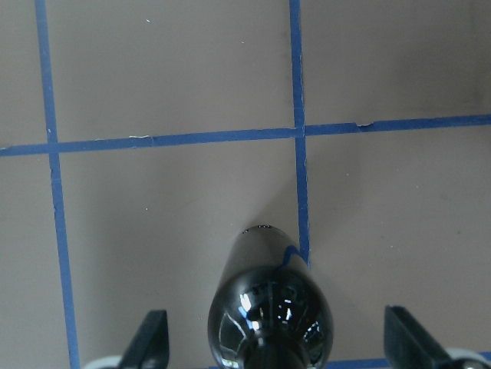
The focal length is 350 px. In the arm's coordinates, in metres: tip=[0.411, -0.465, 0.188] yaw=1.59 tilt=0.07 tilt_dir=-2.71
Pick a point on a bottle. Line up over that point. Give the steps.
Bottle: pixel (270, 319)
Spot straight below the gripper: (271, 293)
Gap right in the picture ≈ -0.001 m
Gap up in the picture ≈ -0.010 m
Picture right, in the arm's axes = (cos(yaw), sin(yaw)) = (cos(1.59), sin(1.59)) = (-0.019, 1.000)
Picture up, in the arm's axes = (-sin(yaw), cos(yaw)) = (-1.000, -0.019)
Move = gap right × picture right + gap up × picture up = -0.001 × (-0.019, 1.000) + (-0.010) × (-1.000, -0.019) = (0.010, -0.001) m
Target = tip + move = (0.411, -0.465) + (0.010, -0.001) = (0.421, -0.466) m
Distance to move = √(0.010² + (-0.001)²) = 0.010 m
Lined up before moving (within 0.02 m)? 0.010 < 0.02, so yes
